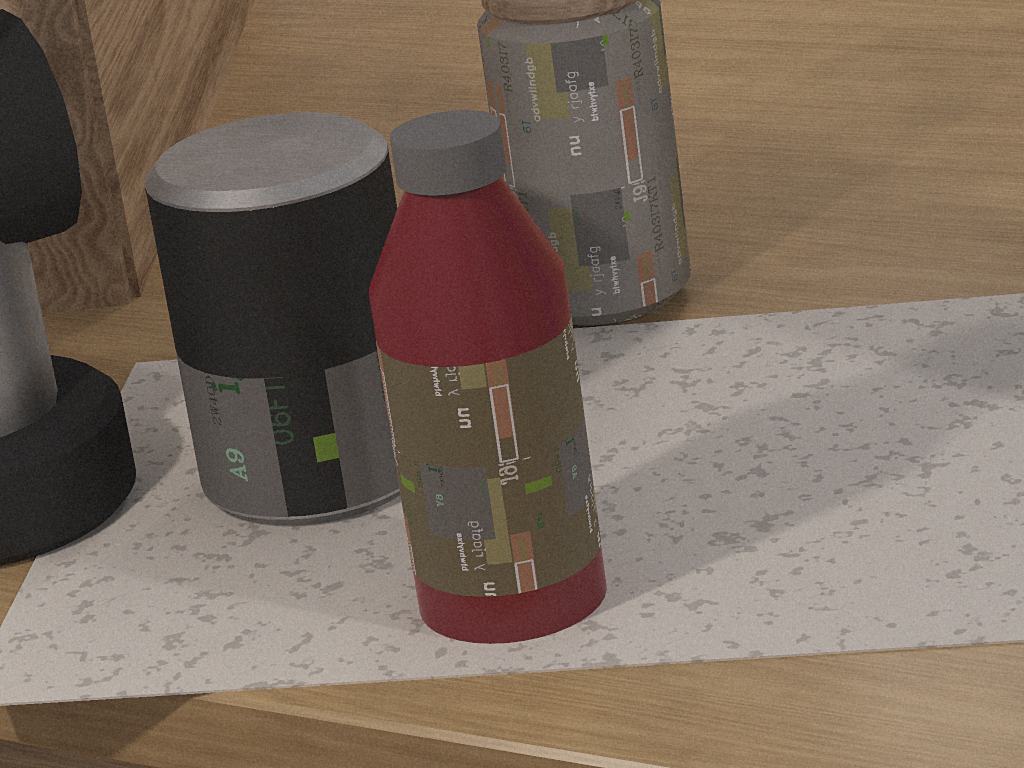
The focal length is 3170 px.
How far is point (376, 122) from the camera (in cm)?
130.9
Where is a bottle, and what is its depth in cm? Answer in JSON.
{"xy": [483, 394], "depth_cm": 85.2}
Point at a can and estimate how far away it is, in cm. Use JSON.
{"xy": [279, 311], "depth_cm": 93.5}
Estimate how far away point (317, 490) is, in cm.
95.9
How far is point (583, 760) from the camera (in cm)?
82.3
